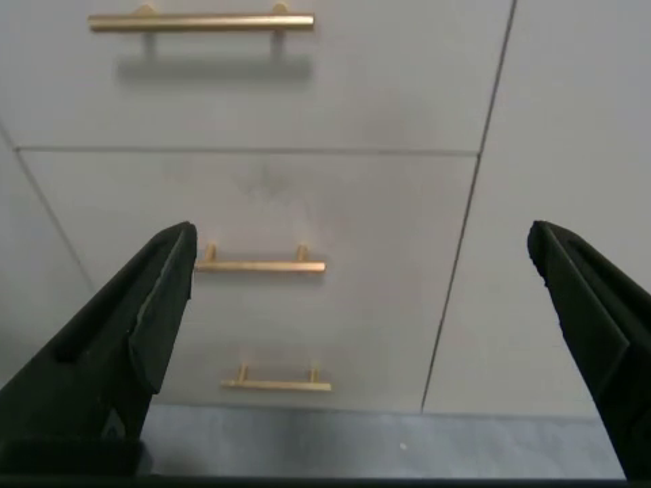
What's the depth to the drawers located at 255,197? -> ~383 mm
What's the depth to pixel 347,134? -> ~336 mm
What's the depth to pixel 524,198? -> ~366 mm
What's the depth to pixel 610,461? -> ~681 mm
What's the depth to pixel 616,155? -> ~333 mm
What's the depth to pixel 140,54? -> ~304 mm
